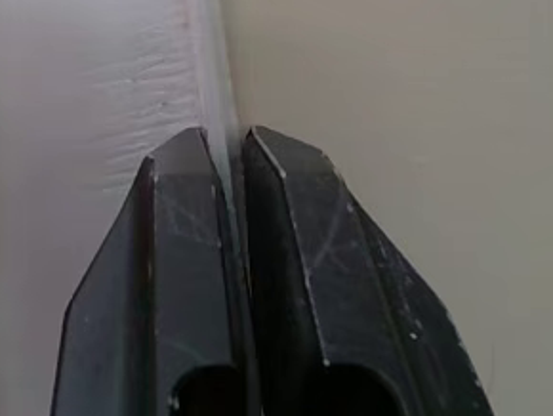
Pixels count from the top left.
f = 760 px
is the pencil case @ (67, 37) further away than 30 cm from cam no
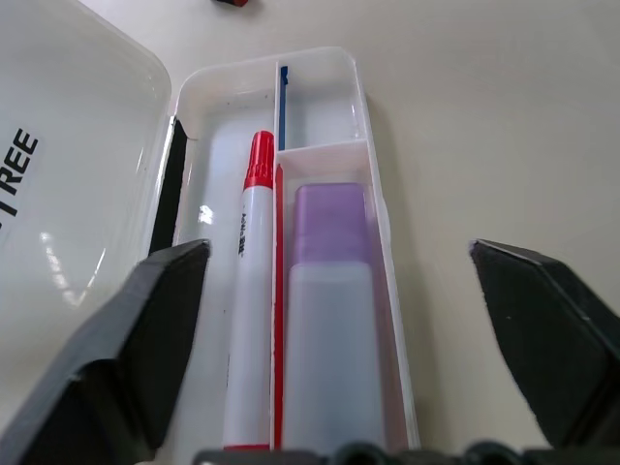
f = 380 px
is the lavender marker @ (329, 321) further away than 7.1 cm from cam yes
